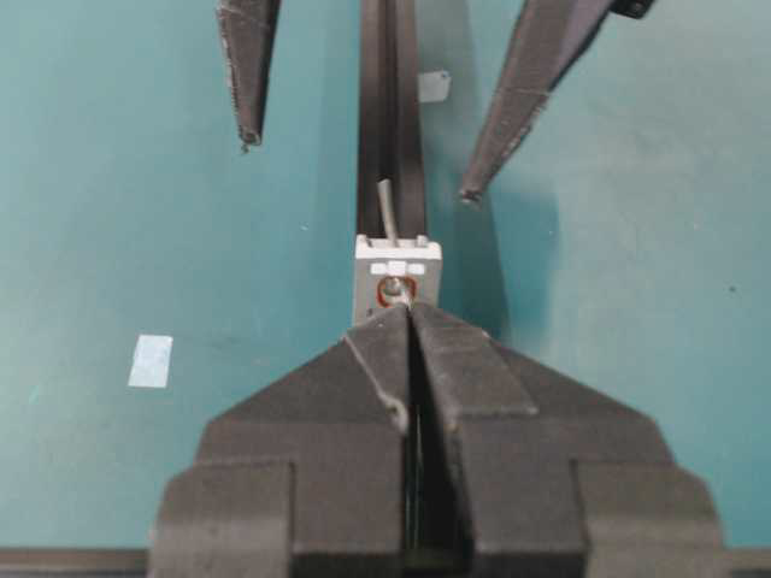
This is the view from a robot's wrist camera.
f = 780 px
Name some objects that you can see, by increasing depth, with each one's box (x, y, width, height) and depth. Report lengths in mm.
- white tape piece: [388, 260, 19, 17], 171 mm
- white terminal block: [353, 235, 89, 90], 171 mm
- white tape piece: [370, 263, 18, 13], 173 mm
- white tape piece: [128, 335, 45, 54], 228 mm
- black metal rail: [357, 0, 69, 238], 244 mm
- white tape piece: [418, 70, 34, 34], 311 mm

